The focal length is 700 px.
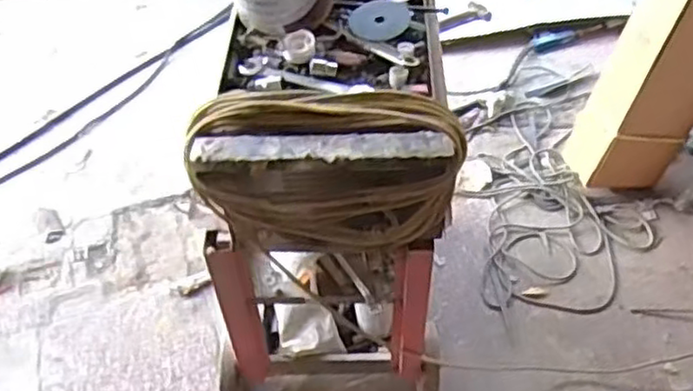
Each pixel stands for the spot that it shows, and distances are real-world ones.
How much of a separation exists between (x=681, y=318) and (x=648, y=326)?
90 millimetres

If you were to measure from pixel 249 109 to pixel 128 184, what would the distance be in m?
1.211

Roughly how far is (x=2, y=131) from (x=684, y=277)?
6.684 feet

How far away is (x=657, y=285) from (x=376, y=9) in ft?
3.750

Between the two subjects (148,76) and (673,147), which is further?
(148,76)

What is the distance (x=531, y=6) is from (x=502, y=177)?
2.891 feet

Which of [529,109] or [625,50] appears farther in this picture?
[529,109]

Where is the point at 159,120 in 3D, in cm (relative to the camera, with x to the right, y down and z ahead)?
(-56.8, -23.3, 218.0)

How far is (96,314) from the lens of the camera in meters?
1.784

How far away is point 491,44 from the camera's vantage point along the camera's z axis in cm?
248.8

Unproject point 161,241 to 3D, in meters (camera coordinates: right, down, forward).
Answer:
(-0.486, 0.119, 1.906)

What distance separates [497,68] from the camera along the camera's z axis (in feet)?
7.768

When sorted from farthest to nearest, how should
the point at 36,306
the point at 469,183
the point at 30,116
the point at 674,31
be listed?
1. the point at 30,116
2. the point at 469,183
3. the point at 36,306
4. the point at 674,31

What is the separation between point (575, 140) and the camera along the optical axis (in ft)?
6.427

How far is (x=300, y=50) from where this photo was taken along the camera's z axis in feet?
3.376

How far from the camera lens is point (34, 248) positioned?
74.75 inches

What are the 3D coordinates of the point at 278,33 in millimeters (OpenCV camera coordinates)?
(-103, -248, 1065)

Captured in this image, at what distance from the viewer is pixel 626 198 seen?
6.394 feet

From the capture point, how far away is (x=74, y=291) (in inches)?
72.13

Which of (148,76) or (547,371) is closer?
(547,371)

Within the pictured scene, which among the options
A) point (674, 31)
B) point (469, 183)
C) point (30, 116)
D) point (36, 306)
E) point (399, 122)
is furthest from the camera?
point (30, 116)

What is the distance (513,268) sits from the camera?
180.4 cm

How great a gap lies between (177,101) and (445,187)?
4.708 ft
